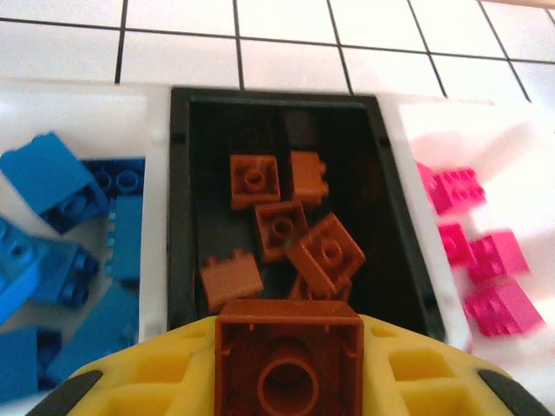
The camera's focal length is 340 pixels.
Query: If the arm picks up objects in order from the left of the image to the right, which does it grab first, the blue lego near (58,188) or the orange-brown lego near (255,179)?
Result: the blue lego
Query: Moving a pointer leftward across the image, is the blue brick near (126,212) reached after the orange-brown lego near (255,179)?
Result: yes
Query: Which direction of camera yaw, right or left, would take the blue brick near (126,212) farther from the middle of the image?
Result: right
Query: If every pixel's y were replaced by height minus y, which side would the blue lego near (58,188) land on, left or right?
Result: left
